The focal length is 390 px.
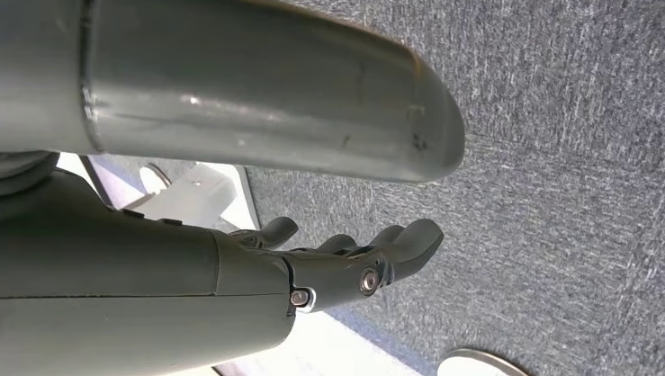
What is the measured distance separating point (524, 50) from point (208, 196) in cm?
121.5

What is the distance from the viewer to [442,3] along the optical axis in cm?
64.0

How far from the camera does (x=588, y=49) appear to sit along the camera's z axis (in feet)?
1.76

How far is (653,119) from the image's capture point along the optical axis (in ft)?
1.73

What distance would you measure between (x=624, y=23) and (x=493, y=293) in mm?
601

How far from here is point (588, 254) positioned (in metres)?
0.69

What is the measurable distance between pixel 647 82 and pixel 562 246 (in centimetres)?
31.9

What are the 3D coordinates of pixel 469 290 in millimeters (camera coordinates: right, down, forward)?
(333, 249, 938)

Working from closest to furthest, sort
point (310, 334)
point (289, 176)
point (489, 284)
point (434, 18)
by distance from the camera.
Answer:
1. point (434, 18)
2. point (489, 284)
3. point (289, 176)
4. point (310, 334)

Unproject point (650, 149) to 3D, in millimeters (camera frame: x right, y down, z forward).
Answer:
(451, -54, 548)

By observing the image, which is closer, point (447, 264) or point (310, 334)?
point (447, 264)

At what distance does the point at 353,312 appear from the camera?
4.564 feet

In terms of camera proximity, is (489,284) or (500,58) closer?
(500,58)

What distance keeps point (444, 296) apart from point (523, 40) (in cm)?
65.9

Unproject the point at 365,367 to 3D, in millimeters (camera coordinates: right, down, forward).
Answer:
(135, 732, 1560)

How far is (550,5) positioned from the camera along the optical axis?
1.781 feet

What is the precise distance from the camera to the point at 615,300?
2.288ft

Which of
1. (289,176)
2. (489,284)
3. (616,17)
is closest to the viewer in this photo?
(616,17)

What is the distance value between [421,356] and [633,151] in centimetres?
91.2

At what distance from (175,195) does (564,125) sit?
4.469ft

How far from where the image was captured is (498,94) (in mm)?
654

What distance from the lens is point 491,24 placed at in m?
0.61
